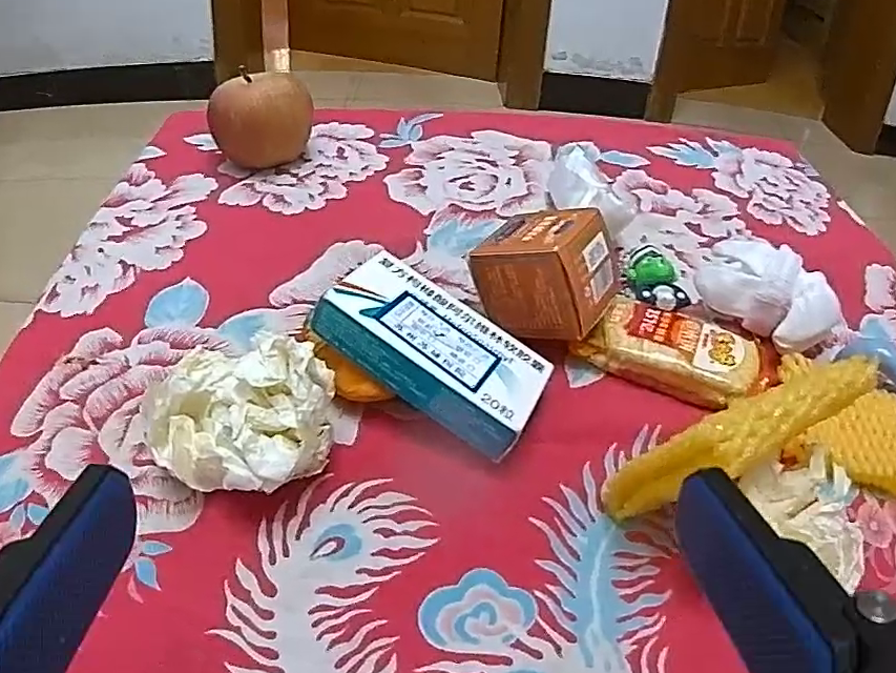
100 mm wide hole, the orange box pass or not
Yes
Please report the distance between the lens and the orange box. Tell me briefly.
About 269 mm from the camera.
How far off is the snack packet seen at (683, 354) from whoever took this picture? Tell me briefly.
265 mm or so.
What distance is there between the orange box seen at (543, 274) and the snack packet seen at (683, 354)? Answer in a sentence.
I'd say 73 mm.
